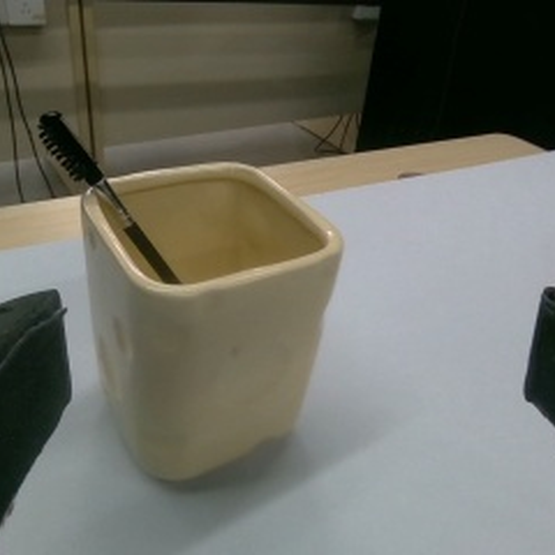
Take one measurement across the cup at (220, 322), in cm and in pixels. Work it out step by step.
True span ≈ 12.9 cm
Endpoints: (204, 165), (235, 459)
Span in pixels = √((235 − 204)² + (459 − 165)²) = 296 px
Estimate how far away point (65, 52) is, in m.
1.27
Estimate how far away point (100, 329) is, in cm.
20.9
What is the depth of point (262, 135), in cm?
178.9
